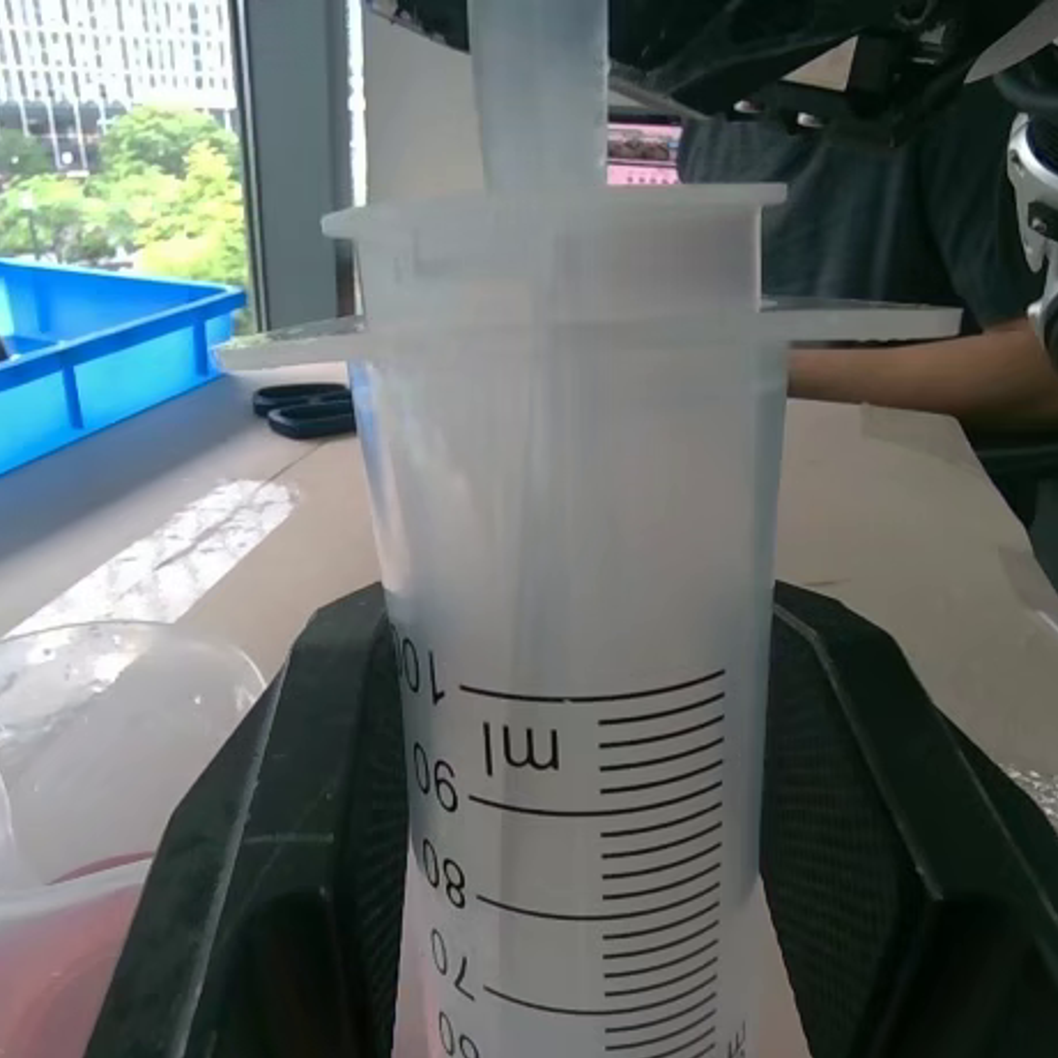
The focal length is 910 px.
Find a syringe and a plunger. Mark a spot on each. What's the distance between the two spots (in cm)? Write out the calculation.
Syringe: at (557, 691), depth ≈ 7.5 cm
Plunger: at (539, 95), depth ≈ 6.9 cm
Gap across the image ≈ 4.6 cm
Depth gap = 7.5 − 6.9 = 0.6 cm
Straight-line distance = √(gap across the image² + depth gap²) = √(4.6² + 0.6²) = 4.6 cm
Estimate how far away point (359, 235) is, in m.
0.075
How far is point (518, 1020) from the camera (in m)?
0.086
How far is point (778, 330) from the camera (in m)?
0.072
